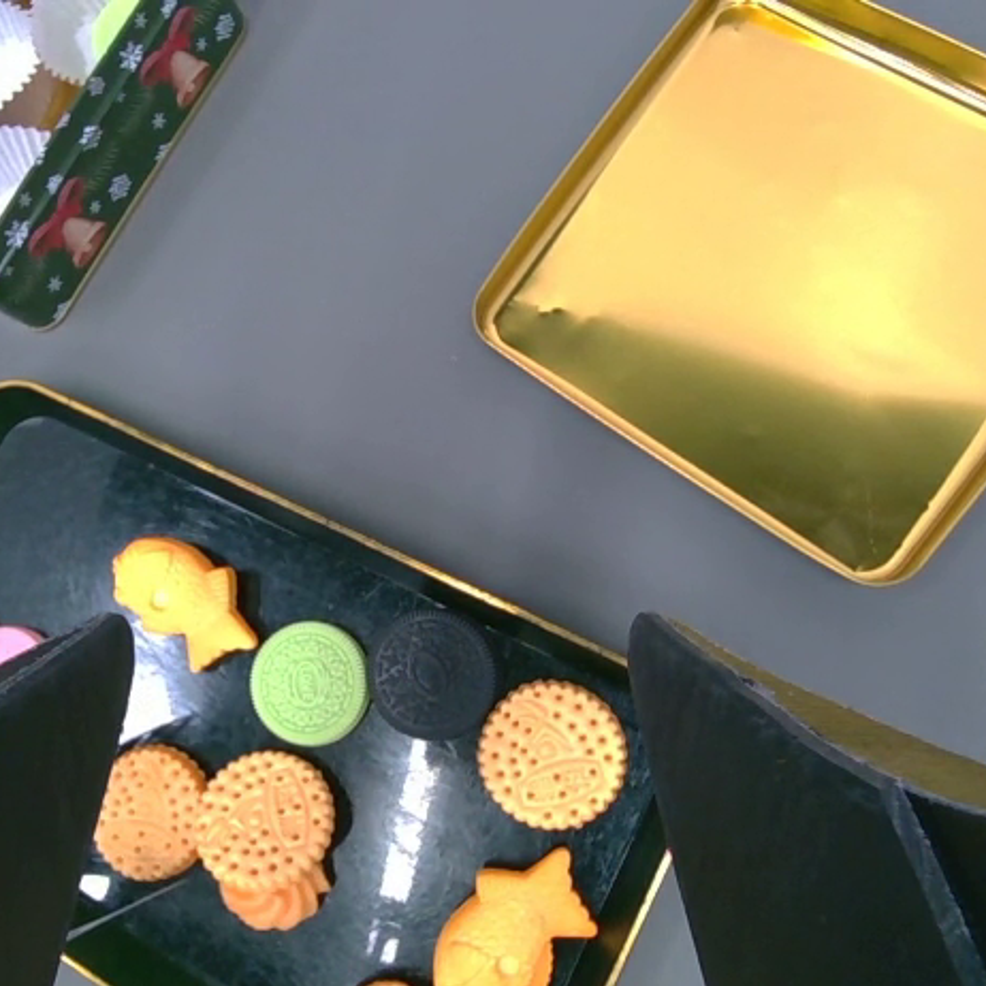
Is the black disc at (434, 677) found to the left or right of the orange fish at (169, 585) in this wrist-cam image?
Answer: Right.
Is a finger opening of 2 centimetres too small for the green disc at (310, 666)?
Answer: Yes.
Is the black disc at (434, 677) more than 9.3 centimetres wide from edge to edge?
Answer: No.
